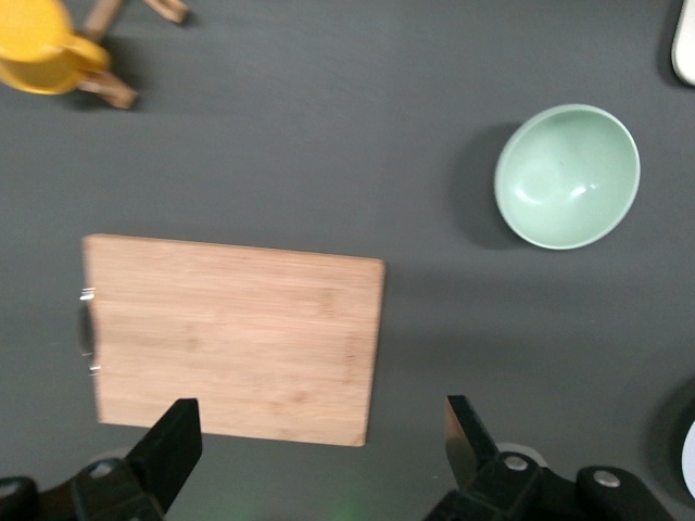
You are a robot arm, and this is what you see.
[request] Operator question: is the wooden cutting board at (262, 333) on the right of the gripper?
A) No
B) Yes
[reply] A
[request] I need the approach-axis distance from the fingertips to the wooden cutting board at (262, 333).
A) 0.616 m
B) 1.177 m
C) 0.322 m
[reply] C
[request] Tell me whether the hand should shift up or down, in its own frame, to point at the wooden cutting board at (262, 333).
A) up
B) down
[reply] B
